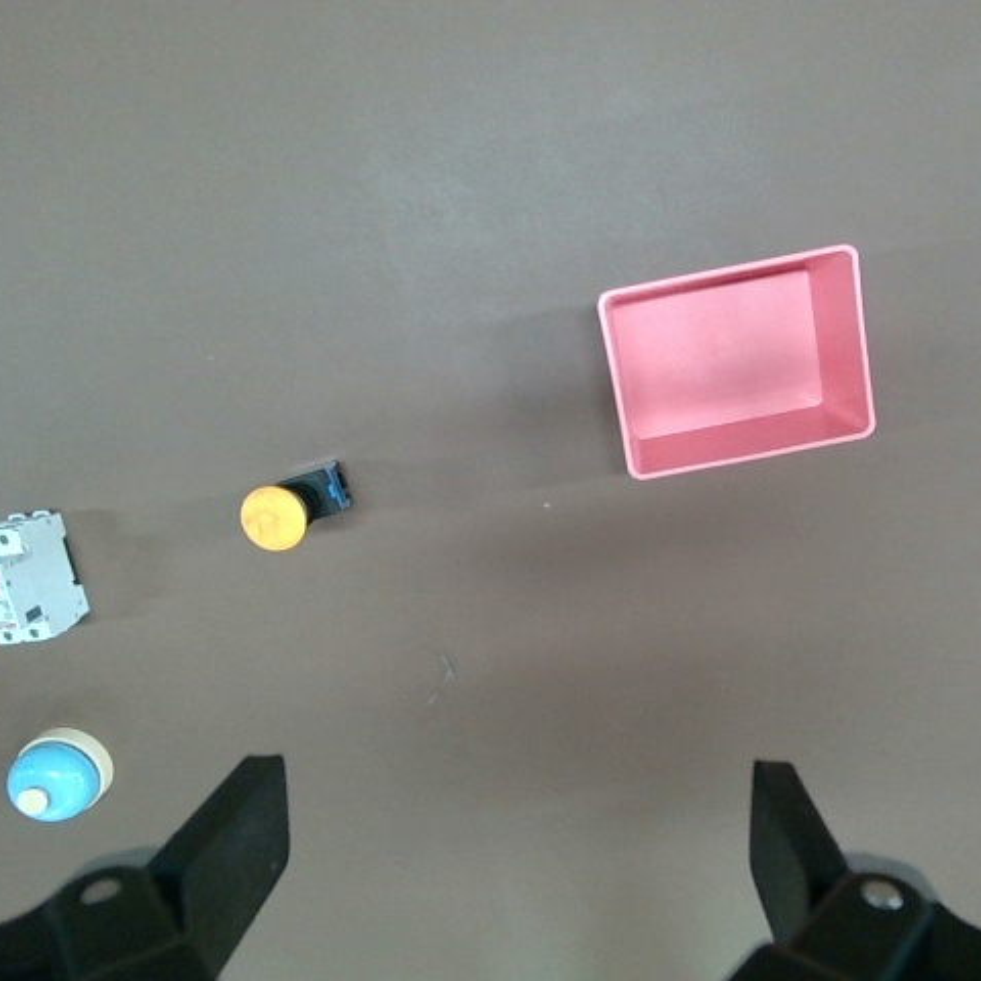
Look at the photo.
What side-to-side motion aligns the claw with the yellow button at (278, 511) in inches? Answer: Left 6.3 inches
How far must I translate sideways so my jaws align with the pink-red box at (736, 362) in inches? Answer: Right 4.6 inches
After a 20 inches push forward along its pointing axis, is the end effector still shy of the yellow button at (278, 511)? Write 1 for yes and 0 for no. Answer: 0
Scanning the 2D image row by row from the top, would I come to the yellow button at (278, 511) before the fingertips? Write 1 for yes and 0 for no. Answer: 1
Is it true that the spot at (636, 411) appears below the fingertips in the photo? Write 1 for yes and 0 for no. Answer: 0
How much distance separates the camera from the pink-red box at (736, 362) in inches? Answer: 20.1 inches
